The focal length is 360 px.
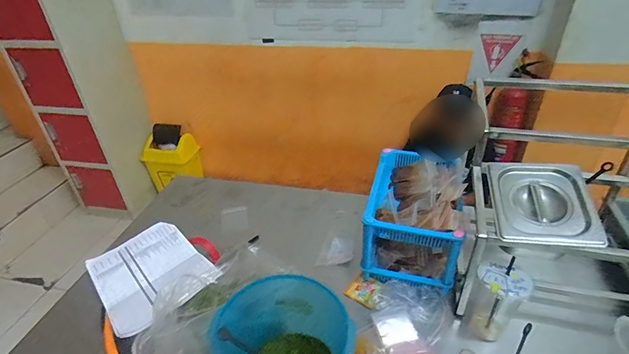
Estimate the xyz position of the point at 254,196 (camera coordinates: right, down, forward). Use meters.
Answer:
(-0.196, 0.064, 1.172)

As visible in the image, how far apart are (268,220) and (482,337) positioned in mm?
679

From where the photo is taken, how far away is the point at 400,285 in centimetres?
78.7

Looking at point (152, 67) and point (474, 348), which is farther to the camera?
point (152, 67)

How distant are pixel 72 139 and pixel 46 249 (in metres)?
0.74

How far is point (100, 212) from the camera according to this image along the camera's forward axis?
244.0cm

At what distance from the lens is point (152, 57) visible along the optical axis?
232.3 centimetres

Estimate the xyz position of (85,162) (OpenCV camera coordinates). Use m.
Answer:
(-1.379, -0.089, 2.179)

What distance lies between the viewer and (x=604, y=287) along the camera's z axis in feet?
2.35

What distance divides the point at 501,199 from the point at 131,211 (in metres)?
2.29

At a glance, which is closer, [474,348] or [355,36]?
[474,348]

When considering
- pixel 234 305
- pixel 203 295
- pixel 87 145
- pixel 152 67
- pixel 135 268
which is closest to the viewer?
pixel 234 305

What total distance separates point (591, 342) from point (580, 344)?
0.071ft

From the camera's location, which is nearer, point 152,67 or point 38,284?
point 38,284

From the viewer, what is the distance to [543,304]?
769 millimetres

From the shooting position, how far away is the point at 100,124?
209.0 cm

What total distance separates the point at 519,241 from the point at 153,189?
2.39 metres

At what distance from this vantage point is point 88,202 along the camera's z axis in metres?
2.39

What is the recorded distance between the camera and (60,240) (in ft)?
7.55

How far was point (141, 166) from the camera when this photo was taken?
248.8 centimetres

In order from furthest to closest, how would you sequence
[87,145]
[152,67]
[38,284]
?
1. [152,67]
2. [87,145]
3. [38,284]

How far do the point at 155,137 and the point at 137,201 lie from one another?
452mm

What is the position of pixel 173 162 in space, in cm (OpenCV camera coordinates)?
(-88.9, -9.3, 227.9)
